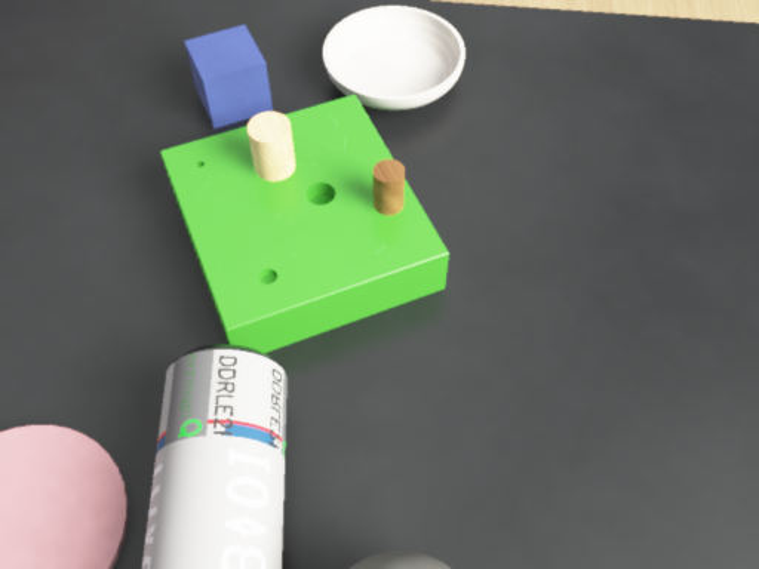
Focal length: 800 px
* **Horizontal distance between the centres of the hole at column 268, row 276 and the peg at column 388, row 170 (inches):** 3 inches
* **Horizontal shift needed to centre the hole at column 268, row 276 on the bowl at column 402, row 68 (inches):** 7 inches
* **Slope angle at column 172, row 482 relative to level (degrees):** 31 degrees
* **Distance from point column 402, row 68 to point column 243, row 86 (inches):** 4 inches
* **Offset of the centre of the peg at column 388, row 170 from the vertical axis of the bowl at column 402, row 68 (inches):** 5 inches
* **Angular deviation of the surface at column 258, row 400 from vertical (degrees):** 48 degrees
